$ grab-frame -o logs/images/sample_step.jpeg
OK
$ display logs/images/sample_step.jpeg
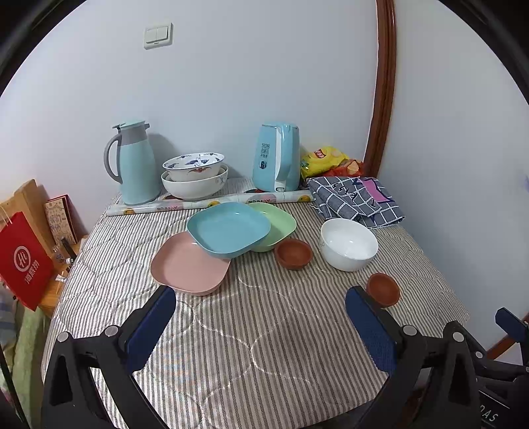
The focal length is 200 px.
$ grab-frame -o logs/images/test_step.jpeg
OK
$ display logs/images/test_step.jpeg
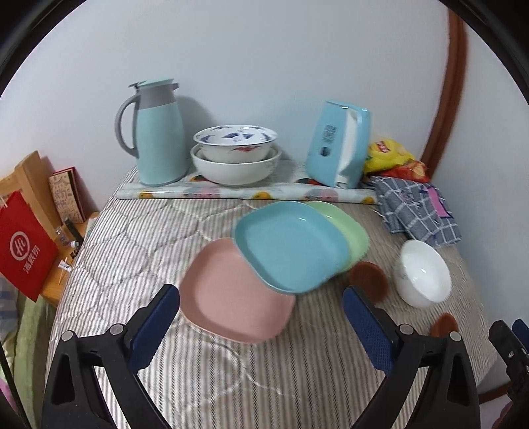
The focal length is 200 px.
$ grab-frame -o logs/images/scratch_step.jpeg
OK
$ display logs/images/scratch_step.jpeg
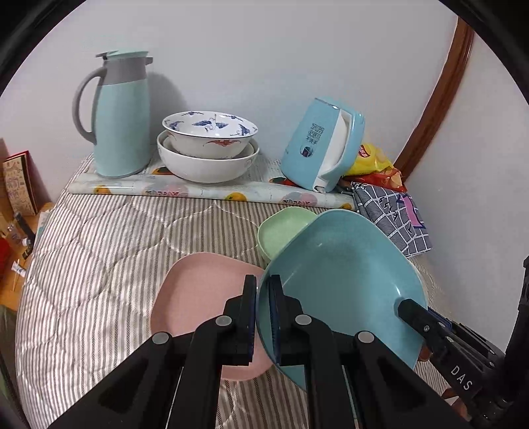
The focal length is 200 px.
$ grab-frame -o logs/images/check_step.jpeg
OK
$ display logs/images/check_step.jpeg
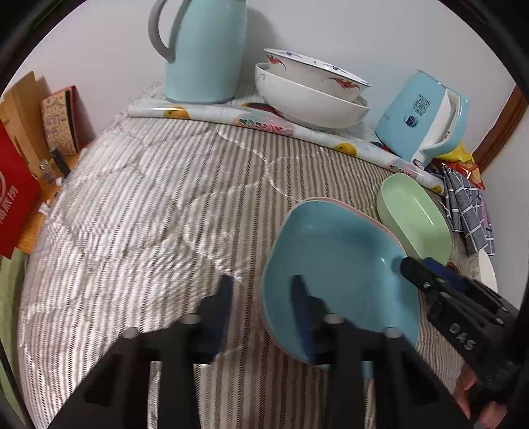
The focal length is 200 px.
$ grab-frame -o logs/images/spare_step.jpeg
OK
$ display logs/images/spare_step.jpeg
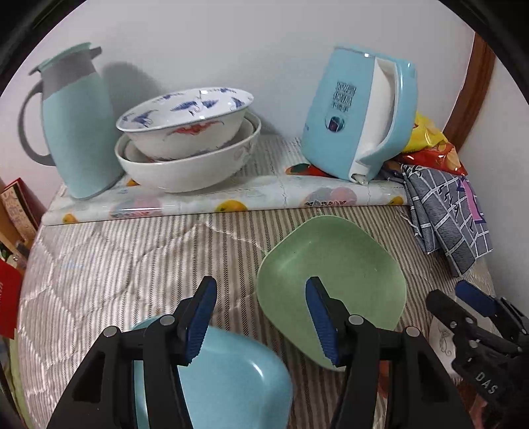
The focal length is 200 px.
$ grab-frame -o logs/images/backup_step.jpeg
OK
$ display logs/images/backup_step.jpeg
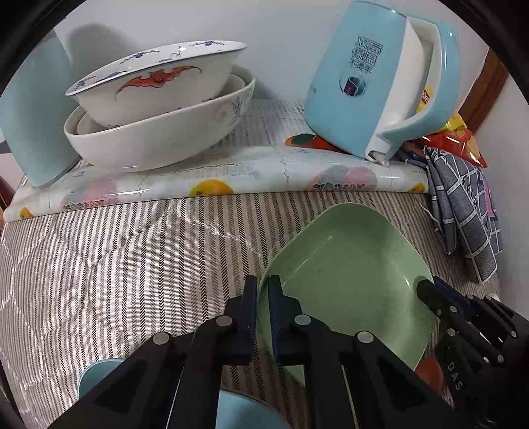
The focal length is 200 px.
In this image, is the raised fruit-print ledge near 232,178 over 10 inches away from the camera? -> no
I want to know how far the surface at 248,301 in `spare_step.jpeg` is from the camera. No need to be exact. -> 7 inches
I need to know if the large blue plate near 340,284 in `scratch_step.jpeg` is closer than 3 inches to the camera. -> no
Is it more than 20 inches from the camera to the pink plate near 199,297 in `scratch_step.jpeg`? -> no
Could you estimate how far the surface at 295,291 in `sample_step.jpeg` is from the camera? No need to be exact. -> 13 inches
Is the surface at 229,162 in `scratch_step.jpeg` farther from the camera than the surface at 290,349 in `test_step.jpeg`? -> yes
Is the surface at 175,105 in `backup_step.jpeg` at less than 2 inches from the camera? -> no
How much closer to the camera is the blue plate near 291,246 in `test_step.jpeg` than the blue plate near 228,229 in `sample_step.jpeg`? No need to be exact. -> 4 inches
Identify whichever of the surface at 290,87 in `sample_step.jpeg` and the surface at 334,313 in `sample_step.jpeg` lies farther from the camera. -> the surface at 290,87 in `sample_step.jpeg`
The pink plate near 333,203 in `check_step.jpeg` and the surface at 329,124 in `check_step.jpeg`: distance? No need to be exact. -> 6 inches
